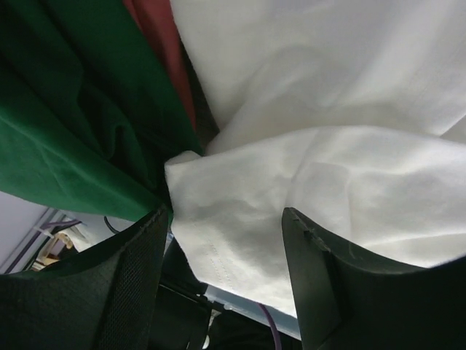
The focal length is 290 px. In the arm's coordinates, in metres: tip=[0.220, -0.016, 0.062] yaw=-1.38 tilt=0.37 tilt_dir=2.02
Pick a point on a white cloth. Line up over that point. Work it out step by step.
White cloth: pixel (321, 67)
Going straight down, the gripper lands at: (227, 211)
Gap right in the picture ≈ 0.025 m
Gap up in the picture ≈ 0.064 m
Picture right, in the arm's axes = (cos(yaw), sin(yaw)) = (cos(-1.38), sin(-1.38)) = (0.190, -0.982)
Picture up, in the arm's axes = (-sin(yaw), cos(yaw)) = (0.982, 0.190)
Move = gap right * picture right + gap up * picture up = 0.025 * (0.190, -0.982) + 0.064 * (0.982, 0.190) = (0.068, -0.012) m
New position = tip + move = (0.220, -0.016) + (0.068, -0.012) = (0.288, -0.028) m
Length of the move = sqrt(0.068^2 + (-0.012)^2) = 0.069 m
Lined up to begin with (within 0.02 m)? 0.069 >= 0.02, so no
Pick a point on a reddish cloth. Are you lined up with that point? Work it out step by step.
Reddish cloth: pixel (153, 14)
Going straight down, the gripper lands at: (227, 211)
Gap right in the picture ≈ -0.048 m
Gap up in the picture ≈ 0.073 m
Picture right, in the arm's axes = (cos(yaw), sin(yaw)) = (cos(-1.38), sin(-1.38)) = (0.190, -0.982)
Picture up, in the arm's axes = (-sin(yaw), cos(yaw)) = (0.982, 0.190)
Move = gap right * picture right + gap up * picture up = -0.048 * (0.190, -0.982) + 0.073 * (0.982, 0.190) = (0.063, 0.061) m
New position = tip + move = (0.220, -0.016) + (0.063, 0.061) = (0.283, 0.045) m
Length of the move = sqrt(0.063^2 + 0.061^2) = 0.088 m
Lined up (within 0.02 m)? 0.088 >= 0.02, so no
